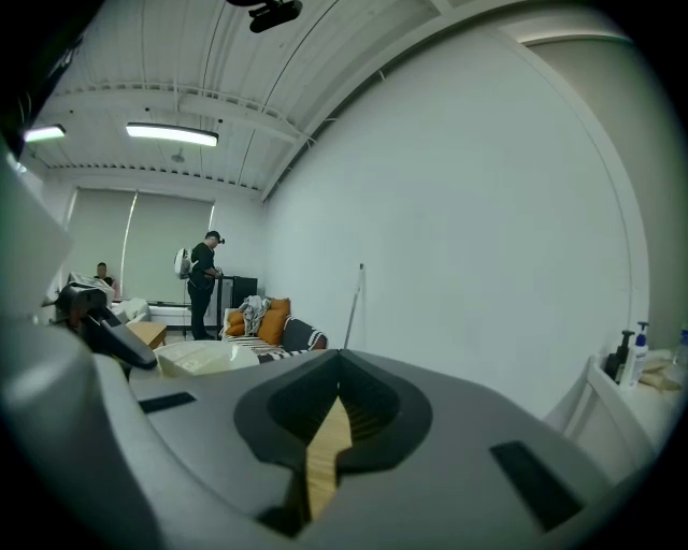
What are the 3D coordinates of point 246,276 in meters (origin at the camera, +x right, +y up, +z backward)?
(-1.839, -0.099, -2.818)

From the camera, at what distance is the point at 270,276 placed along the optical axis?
2.370 metres

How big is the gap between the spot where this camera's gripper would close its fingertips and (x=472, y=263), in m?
0.617

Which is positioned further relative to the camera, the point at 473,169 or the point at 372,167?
the point at 372,167

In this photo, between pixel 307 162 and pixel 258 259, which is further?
pixel 258 259

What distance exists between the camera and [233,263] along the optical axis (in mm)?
2702

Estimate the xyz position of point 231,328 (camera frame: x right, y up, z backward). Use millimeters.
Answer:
(-1203, -609, -1495)

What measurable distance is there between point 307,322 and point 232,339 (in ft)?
2.670

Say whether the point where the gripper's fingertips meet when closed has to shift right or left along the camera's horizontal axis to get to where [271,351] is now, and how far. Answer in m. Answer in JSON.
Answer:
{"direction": "left", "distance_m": 0.614}

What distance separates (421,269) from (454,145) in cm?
58.5

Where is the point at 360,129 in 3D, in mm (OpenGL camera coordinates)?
(128, 1098, -1022)

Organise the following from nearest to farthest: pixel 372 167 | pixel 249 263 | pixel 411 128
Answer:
1. pixel 411 128
2. pixel 372 167
3. pixel 249 263

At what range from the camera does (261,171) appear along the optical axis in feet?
7.820

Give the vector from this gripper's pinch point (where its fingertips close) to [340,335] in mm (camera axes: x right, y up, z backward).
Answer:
(-18, -367, -915)

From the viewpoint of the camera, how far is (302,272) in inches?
59.07

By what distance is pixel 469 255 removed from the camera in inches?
20.05

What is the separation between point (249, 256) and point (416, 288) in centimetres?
309.1

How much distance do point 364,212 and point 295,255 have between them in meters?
0.997

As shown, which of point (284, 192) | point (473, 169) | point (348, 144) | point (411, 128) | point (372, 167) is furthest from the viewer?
point (284, 192)

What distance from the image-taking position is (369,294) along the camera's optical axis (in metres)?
0.867

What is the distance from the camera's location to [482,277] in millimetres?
470

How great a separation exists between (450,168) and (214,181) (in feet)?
12.332

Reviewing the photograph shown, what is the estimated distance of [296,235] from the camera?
1705mm

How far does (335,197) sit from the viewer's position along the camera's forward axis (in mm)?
1188

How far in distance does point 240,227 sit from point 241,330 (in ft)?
7.155

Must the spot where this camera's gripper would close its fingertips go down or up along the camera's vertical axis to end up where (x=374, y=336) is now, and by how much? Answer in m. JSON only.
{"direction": "down", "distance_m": 0.288}
